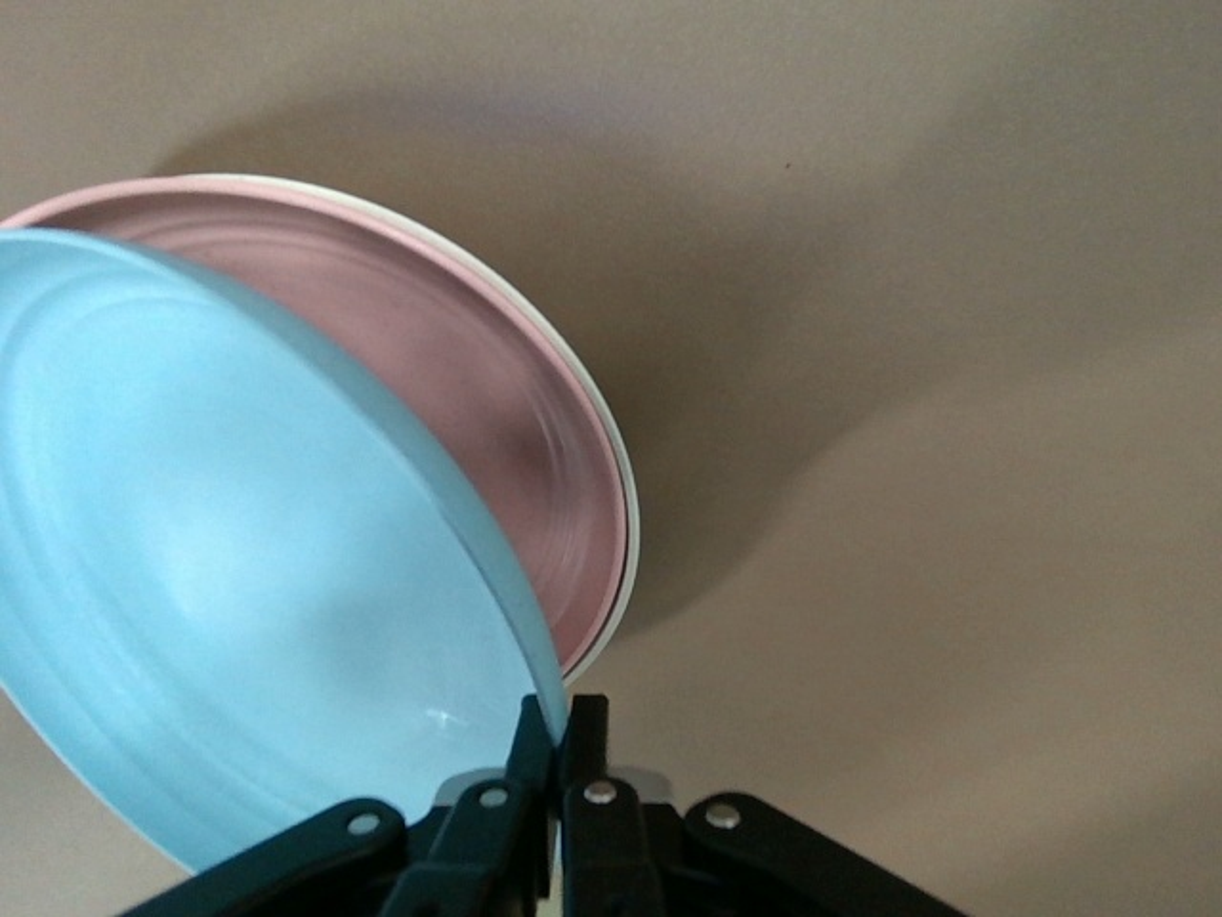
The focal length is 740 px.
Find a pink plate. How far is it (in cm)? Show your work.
Location: (405, 300)
Edges: (159, 178), (637, 559)
Apparent size = √((637 − 159)² + (559 − 178)²) = 611 px
Actual size ≈ 14.6 cm
Distance = focal length × actual size / apparent size = 740 × 14.6 / 611 = 17.7 cm
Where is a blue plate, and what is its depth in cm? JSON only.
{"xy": [270, 612], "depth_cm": 19.5}
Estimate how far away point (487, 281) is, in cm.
17.2
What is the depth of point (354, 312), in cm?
18.7
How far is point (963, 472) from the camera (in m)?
0.218
